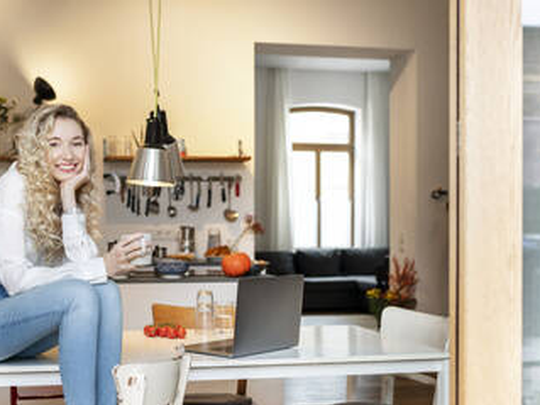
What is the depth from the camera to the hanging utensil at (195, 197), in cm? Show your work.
Edges: (197, 179), (193, 211)
Actual span across the line of sight ≈ 25.0 cm
Span in the image = √((197 − 193)² + (211 − 179)²) = 32 px
Focal length ≈ 830 px
Distance = focal length × actual span / span in the image = 830 × 25.0 / 32 = 648.4 cm
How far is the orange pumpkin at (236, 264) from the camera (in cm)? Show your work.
Edges: (221, 264), (252, 264)
Actual span across the line of sight ≈ 14.0 cm
Span in the image = 252 − 221 = 31 px
Distance = focal length × actual span / span in the image = 830 × 14.0 / 31 = 374.8 cm
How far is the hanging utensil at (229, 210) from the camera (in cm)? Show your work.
Edges: (226, 183), (233, 223)
Actual span across the line of sight ≈ 31.8 cm
Span in the image = √((233 − 226)² + (223 − 183)²) = 41 px
Distance = focal length × actual span / span in the image = 830 × 31.8 / 41 = 643.8 cm
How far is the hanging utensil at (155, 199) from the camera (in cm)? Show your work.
Edges: (155, 187), (153, 214)
Actual span across the line of sight ≈ 20.9 cm
Span in the image = √((155 − 153)² + (214 − 187)²) = 27 px
Distance = focal length × actual span / span in the image = 830 × 20.9 / 27 = 642.5 cm
